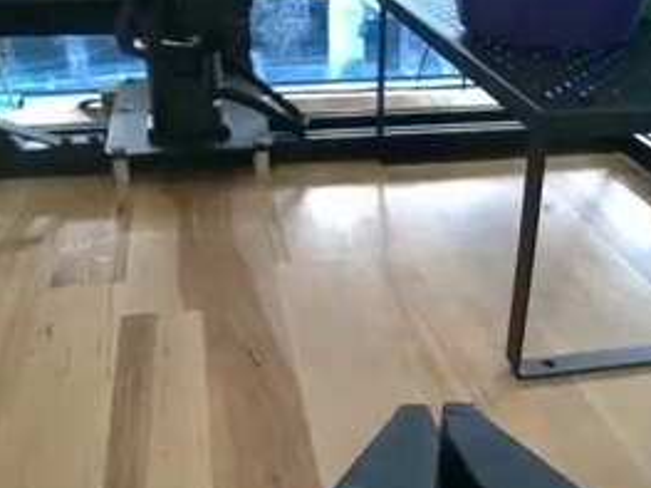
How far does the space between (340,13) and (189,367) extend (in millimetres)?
2849

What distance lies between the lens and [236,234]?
0.541m

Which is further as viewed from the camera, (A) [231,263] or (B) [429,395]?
(A) [231,263]

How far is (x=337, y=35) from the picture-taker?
3.132 m

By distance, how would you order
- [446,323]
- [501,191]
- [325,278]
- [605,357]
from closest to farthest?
[605,357], [446,323], [325,278], [501,191]

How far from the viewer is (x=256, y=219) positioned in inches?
22.12

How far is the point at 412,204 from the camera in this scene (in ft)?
1.929

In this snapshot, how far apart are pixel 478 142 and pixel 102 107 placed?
1.132 ft

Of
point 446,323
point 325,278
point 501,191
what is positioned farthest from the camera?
point 501,191

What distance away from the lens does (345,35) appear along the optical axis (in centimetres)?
312.7

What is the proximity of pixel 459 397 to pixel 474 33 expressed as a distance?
0.204m

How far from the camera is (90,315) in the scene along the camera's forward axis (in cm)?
44.9

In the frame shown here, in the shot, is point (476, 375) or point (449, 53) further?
point (449, 53)

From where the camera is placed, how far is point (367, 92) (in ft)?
2.585

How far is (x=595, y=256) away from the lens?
0.508 metres

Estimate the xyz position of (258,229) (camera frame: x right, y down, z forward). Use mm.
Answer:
(-44, -9, 549)

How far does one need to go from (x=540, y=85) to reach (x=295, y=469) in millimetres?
201

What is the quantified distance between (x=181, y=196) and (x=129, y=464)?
290mm

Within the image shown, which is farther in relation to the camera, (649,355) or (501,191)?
(501,191)

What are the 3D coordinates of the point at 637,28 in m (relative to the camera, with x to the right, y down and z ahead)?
(0.184, -0.126, 0.473)

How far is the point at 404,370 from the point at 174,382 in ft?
0.371

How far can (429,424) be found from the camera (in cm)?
9.6

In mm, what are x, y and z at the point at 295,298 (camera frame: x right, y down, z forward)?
(-16, 32, 465)
